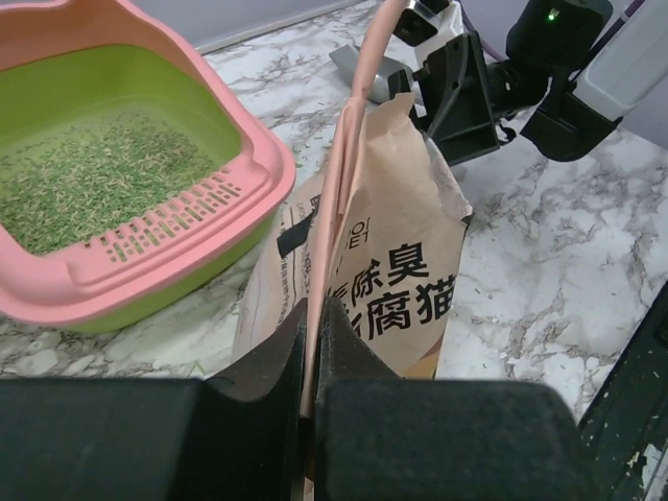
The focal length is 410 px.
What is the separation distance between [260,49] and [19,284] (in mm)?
552

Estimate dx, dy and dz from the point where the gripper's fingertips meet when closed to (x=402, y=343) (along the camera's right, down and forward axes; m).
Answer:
(0.043, 0.030, 0.078)

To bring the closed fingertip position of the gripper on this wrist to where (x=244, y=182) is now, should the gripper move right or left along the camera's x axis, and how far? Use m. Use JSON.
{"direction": "left", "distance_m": 0.077}

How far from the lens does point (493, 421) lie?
31 mm

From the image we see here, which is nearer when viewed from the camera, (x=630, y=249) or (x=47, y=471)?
(x=47, y=471)

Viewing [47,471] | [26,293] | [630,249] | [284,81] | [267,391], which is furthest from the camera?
[284,81]

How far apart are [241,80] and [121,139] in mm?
208

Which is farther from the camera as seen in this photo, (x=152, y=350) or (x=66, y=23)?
(x=66, y=23)

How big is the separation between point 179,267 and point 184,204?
63mm

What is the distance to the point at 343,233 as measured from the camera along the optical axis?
0.140 m

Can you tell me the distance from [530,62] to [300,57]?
1.397 feet

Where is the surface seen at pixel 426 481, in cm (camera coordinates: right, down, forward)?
(0.6, 1.6, 2.9)

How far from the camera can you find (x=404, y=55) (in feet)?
2.354

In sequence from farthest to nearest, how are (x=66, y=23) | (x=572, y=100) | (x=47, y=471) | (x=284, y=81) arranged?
(x=284, y=81)
(x=66, y=23)
(x=572, y=100)
(x=47, y=471)

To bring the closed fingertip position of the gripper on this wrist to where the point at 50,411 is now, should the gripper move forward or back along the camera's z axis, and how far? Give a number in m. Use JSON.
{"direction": "back", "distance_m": 0.118}

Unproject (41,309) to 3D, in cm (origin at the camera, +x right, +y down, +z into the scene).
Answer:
(-21.2, 3.8, 28.9)

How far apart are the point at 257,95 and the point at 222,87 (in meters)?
0.211

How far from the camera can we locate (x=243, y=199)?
35.8cm

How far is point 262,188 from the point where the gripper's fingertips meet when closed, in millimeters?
243

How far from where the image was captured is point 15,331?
363mm

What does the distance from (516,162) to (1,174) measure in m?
0.647

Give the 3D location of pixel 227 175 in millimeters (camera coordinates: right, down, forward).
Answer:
(-102, -74, 375)

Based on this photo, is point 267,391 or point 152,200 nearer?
point 267,391

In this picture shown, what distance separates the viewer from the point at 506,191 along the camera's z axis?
1.758 ft

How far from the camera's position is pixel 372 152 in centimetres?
15.8

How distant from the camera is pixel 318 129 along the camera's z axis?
1.875 feet

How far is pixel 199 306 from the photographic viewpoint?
395 millimetres
